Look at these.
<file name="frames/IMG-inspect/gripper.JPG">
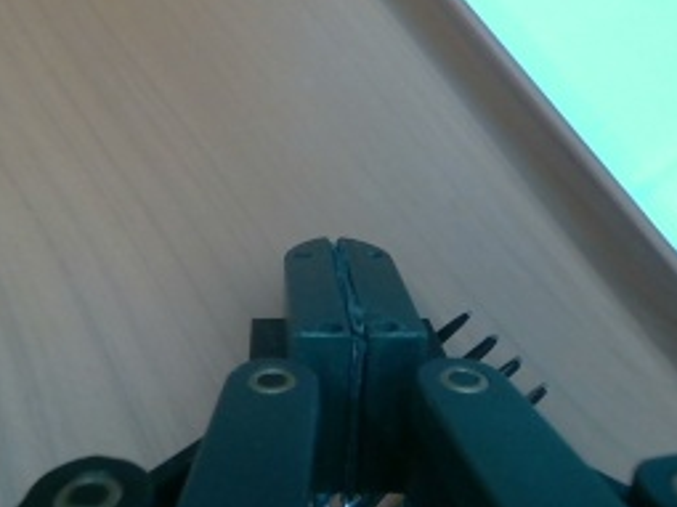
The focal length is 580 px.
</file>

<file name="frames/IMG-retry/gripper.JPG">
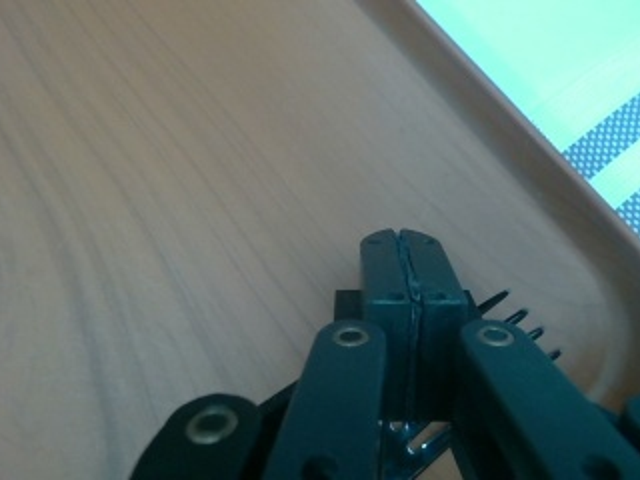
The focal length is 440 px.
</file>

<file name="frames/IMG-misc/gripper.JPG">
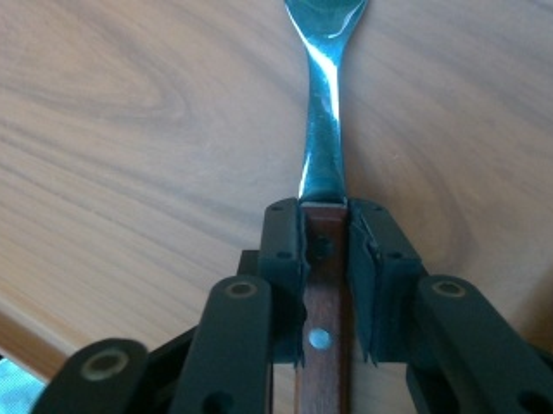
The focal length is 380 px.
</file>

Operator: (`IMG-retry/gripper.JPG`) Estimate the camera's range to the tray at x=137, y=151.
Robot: Around 13.3 cm.
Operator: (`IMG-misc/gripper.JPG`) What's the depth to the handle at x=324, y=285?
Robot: Roughly 9.1 cm from the viewpoint.
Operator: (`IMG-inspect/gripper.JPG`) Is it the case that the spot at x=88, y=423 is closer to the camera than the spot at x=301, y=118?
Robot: Yes
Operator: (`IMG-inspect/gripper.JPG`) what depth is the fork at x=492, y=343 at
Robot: About 11.8 cm.
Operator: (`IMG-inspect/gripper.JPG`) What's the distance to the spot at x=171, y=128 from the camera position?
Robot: Approximately 12.5 cm.
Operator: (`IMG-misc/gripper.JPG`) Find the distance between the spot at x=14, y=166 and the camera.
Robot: Its depth is about 14.7 cm.
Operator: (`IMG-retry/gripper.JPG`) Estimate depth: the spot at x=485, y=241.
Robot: 11.8 cm.
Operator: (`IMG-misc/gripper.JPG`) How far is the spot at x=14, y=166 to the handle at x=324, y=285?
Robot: 12.9 cm or so.
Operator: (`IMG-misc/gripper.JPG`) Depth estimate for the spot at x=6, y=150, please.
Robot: The depth is 14.6 cm.
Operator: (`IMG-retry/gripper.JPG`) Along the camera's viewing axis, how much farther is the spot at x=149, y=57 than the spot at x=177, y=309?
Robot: Estimated 2.1 cm.
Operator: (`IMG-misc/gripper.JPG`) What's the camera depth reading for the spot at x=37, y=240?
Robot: Roughly 15.2 cm from the viewpoint.
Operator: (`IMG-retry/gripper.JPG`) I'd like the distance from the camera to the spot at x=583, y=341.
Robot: I'd say 10.8 cm.
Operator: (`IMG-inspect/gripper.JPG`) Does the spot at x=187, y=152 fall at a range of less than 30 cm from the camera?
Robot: Yes
